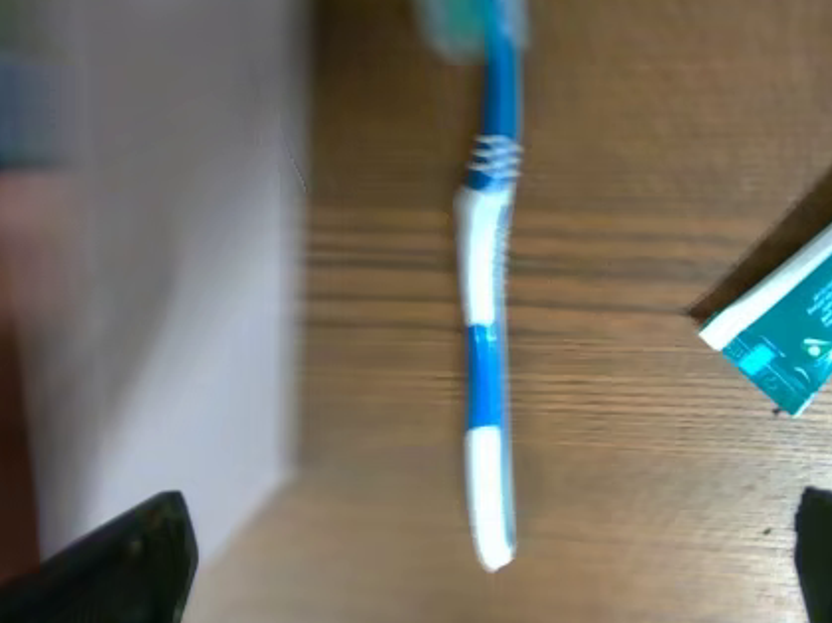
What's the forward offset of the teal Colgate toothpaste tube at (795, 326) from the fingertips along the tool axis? 7.8 centimeters or so.
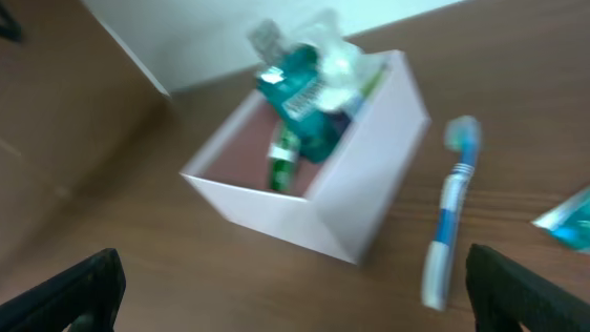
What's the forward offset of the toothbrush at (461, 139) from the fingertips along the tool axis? 23.5 centimeters or so.
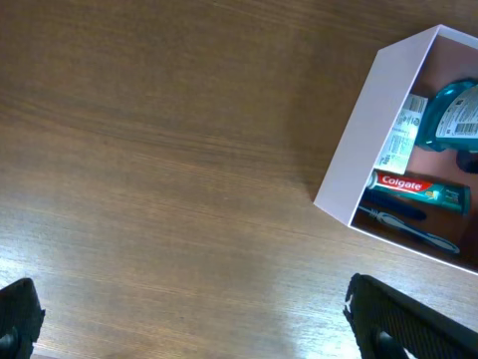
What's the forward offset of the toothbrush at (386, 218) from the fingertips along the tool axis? 25.9 centimeters or so.
